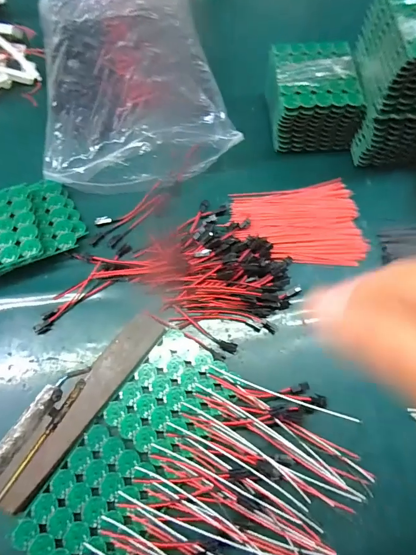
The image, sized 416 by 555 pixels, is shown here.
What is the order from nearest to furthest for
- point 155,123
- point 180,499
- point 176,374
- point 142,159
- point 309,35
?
point 180,499 → point 176,374 → point 155,123 → point 142,159 → point 309,35

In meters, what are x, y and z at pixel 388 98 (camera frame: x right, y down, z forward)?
(0.196, -0.194, 0.373)

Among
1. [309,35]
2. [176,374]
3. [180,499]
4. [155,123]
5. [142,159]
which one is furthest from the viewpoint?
[309,35]

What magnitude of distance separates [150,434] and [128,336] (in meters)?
0.095

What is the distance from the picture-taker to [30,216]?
40.0 centimetres

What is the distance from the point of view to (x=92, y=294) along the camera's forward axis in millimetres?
397

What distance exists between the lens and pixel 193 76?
43.1 centimetres

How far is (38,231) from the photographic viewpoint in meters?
0.396

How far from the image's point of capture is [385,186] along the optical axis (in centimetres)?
44.9

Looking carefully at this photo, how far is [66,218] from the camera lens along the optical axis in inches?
16.40

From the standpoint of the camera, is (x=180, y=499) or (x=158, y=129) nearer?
(x=180, y=499)

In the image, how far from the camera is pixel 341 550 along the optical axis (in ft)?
1.002

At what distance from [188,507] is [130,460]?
2.54 inches

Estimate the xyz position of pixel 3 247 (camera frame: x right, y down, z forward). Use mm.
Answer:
(-219, -32, 382)

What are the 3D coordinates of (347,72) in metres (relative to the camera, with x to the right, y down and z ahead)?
(0.168, -0.247, 0.414)

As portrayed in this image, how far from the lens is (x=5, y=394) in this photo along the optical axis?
360mm

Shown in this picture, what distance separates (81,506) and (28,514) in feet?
0.145

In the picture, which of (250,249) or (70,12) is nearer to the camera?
(250,249)

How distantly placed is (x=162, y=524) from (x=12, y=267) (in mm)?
290

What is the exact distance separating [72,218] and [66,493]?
0.281 metres

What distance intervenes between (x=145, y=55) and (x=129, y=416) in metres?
0.433

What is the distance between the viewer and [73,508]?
31.3 cm
